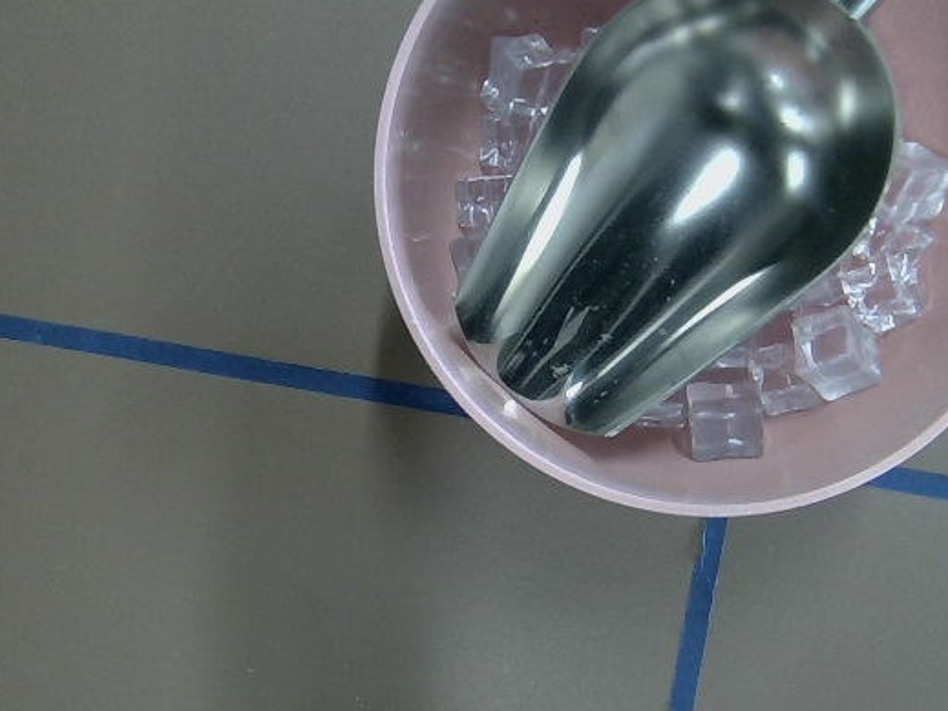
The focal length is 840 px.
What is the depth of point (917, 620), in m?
0.35
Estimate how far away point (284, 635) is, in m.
0.35
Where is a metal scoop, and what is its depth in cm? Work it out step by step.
Pixel: (704, 170)
Endpoints: (554, 106), (831, 262)
Size in pixels = √((831 - 554)² + (262 - 106)²) = 318 px
True size ≈ 9.8 cm
Depth = focal length · true size / size in pixels = 840 · 9.8 / 318 = 25.9 cm
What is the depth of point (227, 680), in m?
0.36
